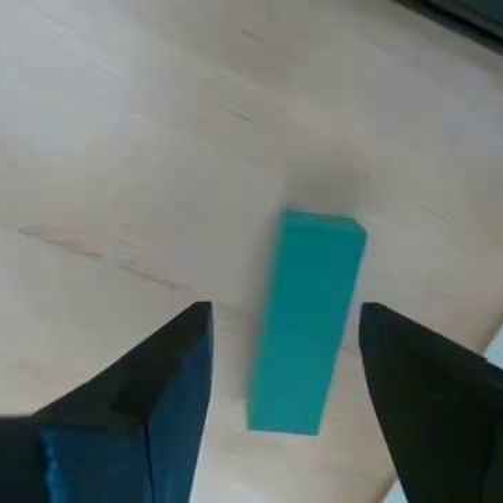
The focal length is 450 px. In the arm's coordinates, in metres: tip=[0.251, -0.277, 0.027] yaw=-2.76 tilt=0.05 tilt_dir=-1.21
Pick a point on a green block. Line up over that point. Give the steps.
Green block: pixel (320, 243)
Spot straight below the gripper: (275, 276)
Offset right in the picture ≈ 0.013 m
Offset up in the picture ≈ 0.011 m
Picture right, in the arm's axes = (cos(yaw), sin(yaw)) = (cos(-2.76), sin(-2.76)) = (-0.928, -0.372)
Picture up, in the arm's axes = (-sin(yaw), cos(yaw)) = (0.372, -0.928)
Move = offset right × picture right + offset up × picture up = 0.013 × (-0.928, -0.372) + 0.011 × (0.372, -0.928) = (-0.008, -0.015) m
New position = tip + move = (0.251, -0.277) + (-0.008, -0.015) = (0.243, -0.292) m
Distance to move = √((-0.008)² + (-0.015)²) = 0.017 m
Lined up before moving (within 0.02 m)? 0.017 < 0.02, so yes
